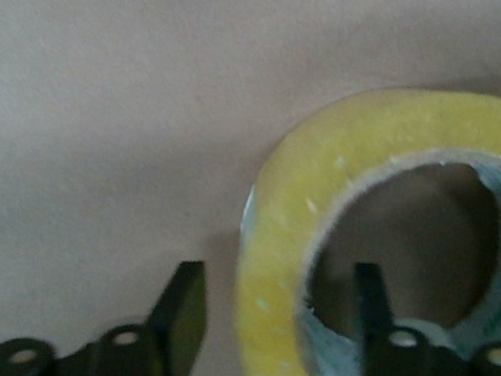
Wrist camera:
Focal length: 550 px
- What planar move lines the claw up with the roll @ (436, 249), no forward motion?
- 54 millimeters to the right, 9 millimeters up.
- 20 millimeters forward along the gripper axis — would that still leave it short of the roll @ (436, 249)? True or false?
- True.
